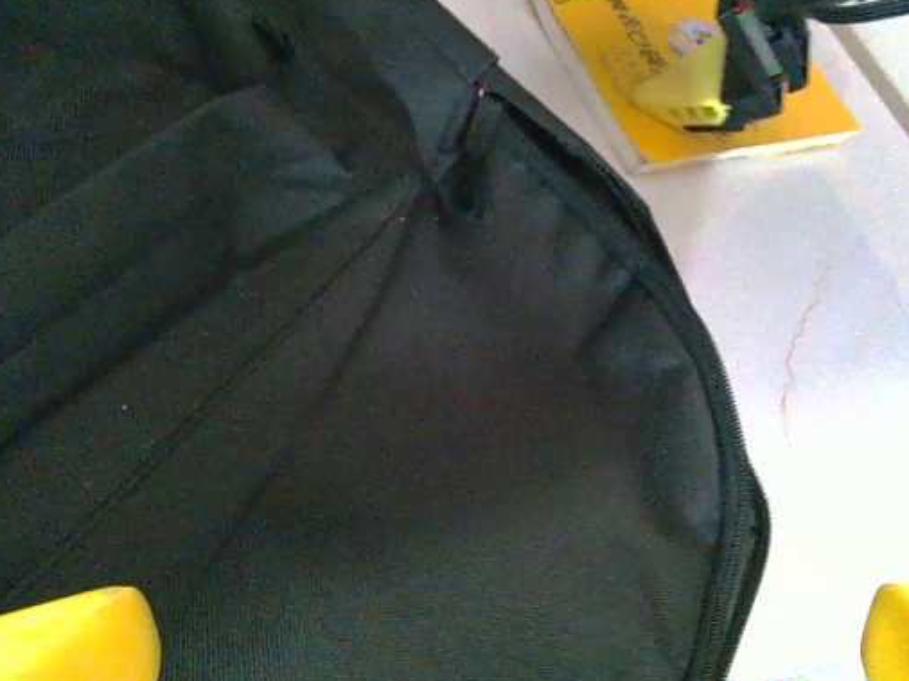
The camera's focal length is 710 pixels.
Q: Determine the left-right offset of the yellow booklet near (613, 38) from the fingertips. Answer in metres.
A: 0.067 m to the right to line up with the yellow booklet near (613, 38).
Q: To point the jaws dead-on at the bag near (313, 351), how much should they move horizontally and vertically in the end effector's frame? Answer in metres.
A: Aligning the claw with the bag near (313, 351) in the tool frame takes 0.061 m to the left and 0.024 m down.
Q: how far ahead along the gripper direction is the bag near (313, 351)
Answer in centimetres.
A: 13.6 cm from the fingertips.
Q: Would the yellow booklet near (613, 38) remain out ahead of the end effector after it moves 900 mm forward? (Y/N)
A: N
